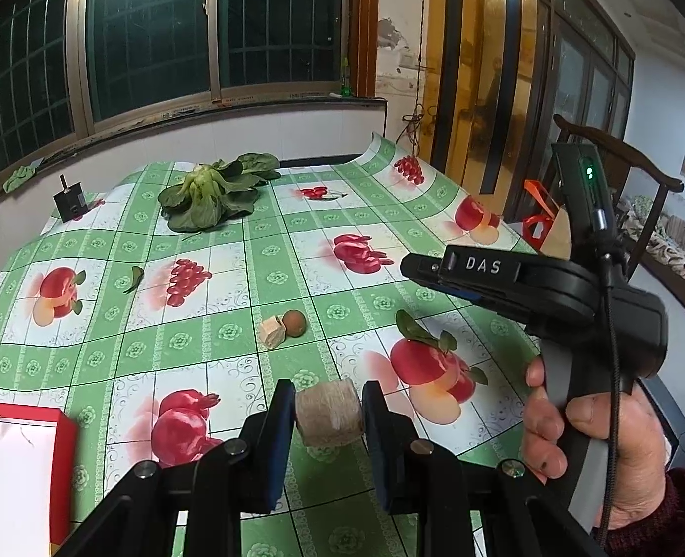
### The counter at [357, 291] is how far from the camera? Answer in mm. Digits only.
312

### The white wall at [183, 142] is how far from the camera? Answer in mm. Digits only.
1043

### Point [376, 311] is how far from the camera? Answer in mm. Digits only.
291

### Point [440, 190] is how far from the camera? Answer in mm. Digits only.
472

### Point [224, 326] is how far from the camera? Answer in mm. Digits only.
264

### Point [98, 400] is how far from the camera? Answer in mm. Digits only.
186

